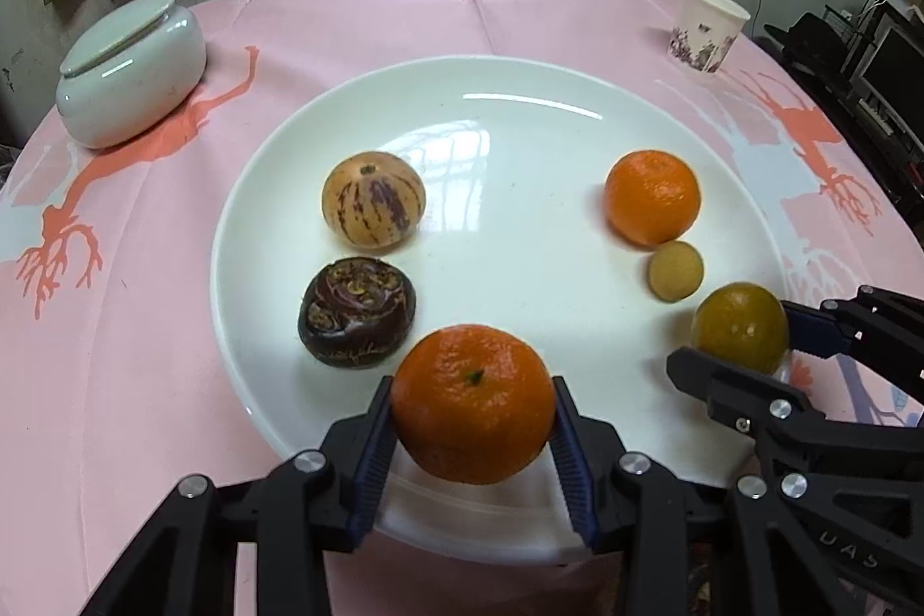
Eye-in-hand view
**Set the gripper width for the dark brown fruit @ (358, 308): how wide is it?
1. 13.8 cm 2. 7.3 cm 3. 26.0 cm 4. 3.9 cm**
4

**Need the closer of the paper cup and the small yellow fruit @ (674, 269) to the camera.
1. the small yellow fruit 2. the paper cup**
1

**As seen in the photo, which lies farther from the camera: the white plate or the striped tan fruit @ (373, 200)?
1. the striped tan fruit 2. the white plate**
2

